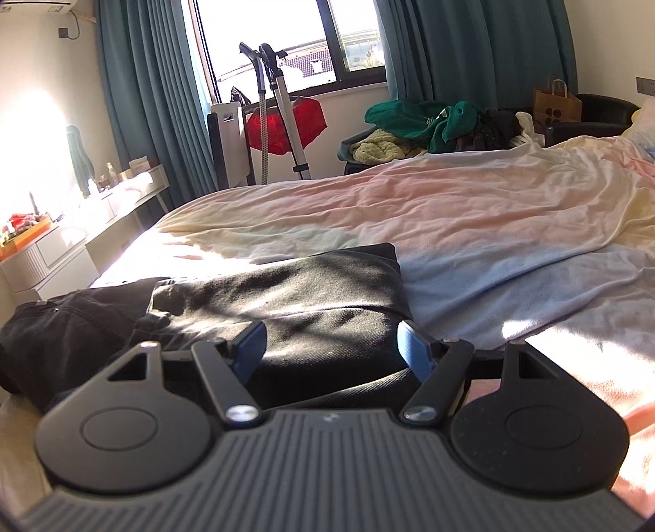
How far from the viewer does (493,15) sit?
1.19 m

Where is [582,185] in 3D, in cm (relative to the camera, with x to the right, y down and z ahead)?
(47.8, -13.2, 43.5)

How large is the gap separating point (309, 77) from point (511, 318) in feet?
6.32

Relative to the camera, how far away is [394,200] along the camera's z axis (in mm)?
545

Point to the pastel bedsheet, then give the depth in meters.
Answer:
[491, 213], 0.434 meters

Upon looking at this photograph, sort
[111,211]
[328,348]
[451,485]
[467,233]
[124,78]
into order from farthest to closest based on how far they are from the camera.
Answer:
[124,78] > [111,211] > [467,233] > [328,348] > [451,485]

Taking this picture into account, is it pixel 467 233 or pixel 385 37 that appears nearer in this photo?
pixel 467 233

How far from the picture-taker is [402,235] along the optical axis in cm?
43.7

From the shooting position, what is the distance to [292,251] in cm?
46.9

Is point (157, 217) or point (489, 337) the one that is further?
point (157, 217)

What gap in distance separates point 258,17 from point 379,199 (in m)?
1.85

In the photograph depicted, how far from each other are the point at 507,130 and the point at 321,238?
1154 millimetres

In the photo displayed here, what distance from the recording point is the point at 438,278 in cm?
33.0

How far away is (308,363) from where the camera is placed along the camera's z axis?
19.5 centimetres

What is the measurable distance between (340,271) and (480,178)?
406 mm

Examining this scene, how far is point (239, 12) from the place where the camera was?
151.3 cm

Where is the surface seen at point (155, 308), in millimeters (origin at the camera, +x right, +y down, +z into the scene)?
(-220, 66, 328)

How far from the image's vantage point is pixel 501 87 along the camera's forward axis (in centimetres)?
139.9
